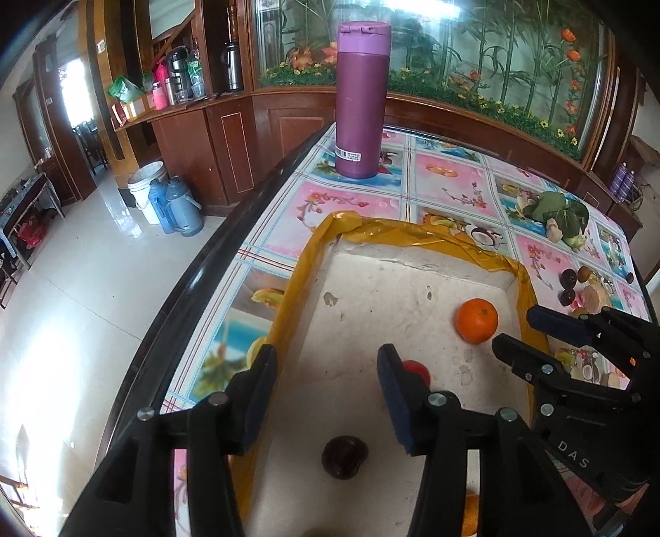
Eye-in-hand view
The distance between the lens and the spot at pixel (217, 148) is 108.2 centimeters.
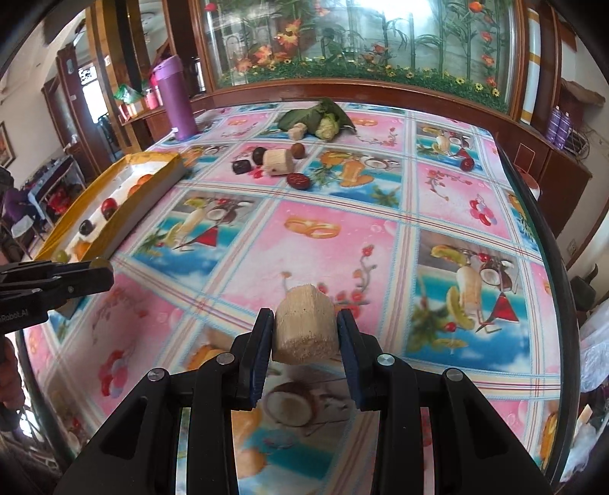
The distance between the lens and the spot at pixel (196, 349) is 14.9 centimeters.
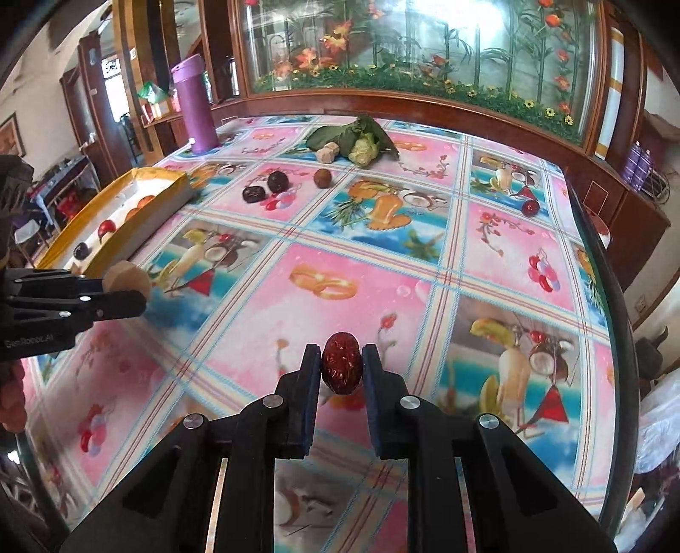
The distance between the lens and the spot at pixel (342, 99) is 100.9 centimeters.
